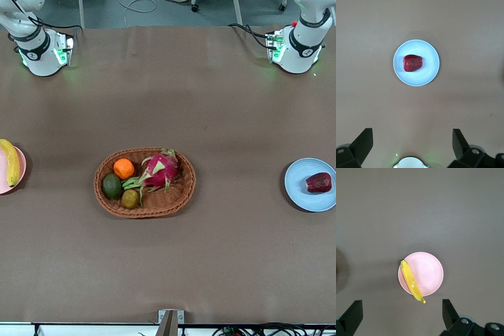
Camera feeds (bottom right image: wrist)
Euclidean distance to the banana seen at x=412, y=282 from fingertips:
0.414 meters.
